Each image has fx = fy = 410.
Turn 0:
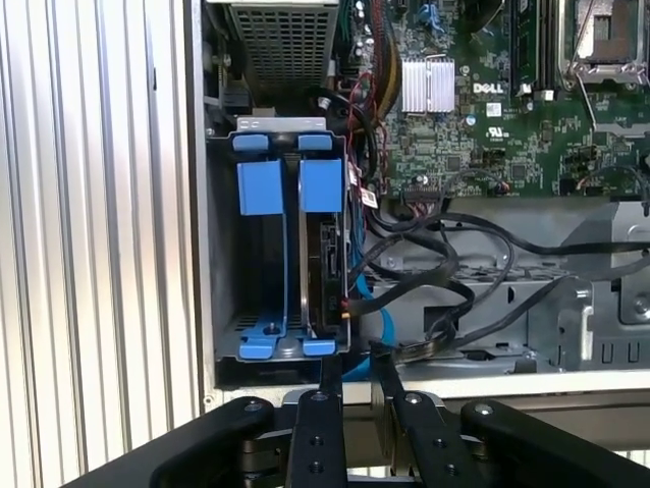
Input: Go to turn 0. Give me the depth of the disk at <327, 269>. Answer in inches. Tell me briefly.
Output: I'd estimate 8.3 inches.
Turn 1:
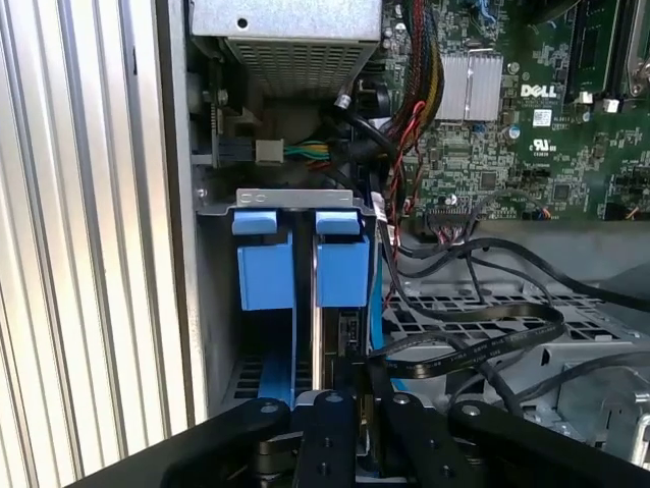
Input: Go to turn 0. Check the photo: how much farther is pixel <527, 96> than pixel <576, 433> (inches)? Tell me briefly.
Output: Depth difference is 5.4 inches.
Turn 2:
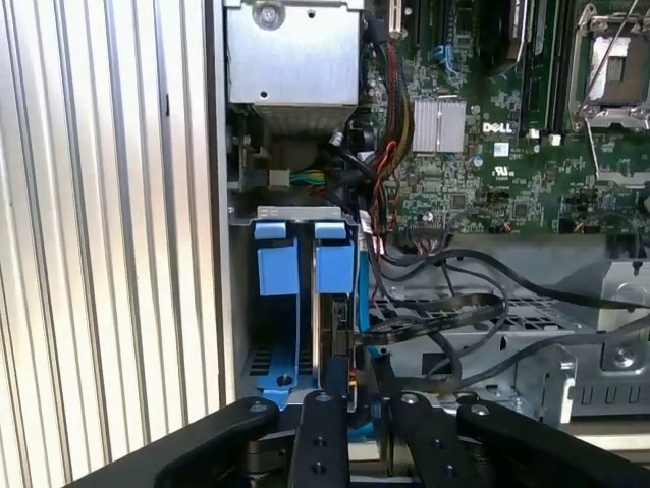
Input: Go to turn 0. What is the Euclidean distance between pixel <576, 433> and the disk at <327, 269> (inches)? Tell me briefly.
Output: Straight line: 6.1 inches.
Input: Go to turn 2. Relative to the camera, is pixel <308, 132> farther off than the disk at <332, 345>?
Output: yes
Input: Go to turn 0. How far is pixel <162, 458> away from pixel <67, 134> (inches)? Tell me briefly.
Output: 13.7 inches or so.
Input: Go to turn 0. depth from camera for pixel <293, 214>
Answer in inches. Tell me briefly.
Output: It's about 8.9 inches away.
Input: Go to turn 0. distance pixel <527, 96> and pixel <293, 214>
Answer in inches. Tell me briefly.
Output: Around 9.9 inches, point to point.
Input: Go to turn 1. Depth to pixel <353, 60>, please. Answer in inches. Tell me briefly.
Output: About 6.4 inches.
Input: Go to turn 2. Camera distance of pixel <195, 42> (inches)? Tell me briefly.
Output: About 13.5 inches from the camera.
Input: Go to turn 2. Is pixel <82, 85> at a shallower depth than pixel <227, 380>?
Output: no
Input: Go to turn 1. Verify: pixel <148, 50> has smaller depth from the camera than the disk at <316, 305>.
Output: no
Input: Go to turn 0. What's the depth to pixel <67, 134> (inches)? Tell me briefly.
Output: It's roughly 13.3 inches from the lens.
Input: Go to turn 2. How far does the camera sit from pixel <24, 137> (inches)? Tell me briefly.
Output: Close to 13.4 inches.
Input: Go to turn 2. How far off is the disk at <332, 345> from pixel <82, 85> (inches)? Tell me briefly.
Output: Roughly 11.9 inches.
